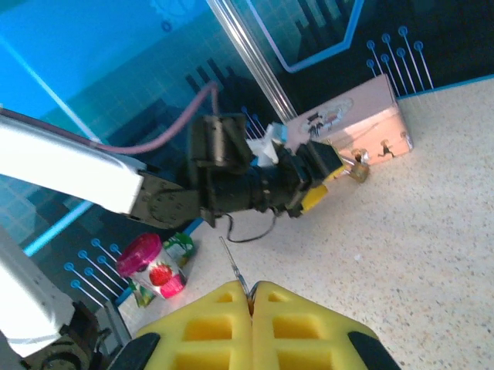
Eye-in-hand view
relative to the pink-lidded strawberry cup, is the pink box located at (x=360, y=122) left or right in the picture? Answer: Right.
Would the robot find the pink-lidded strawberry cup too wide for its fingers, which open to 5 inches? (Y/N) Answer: N.
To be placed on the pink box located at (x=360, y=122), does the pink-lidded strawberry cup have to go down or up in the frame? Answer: Up.
